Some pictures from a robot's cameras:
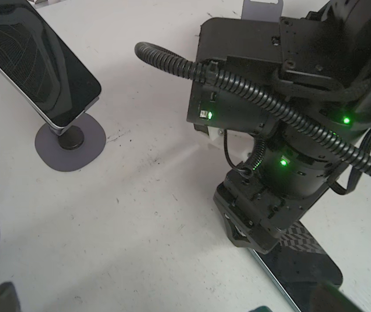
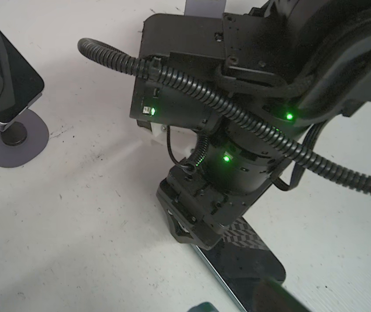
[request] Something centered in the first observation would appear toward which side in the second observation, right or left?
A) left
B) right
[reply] A) left
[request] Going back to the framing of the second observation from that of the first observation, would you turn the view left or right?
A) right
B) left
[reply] A) right
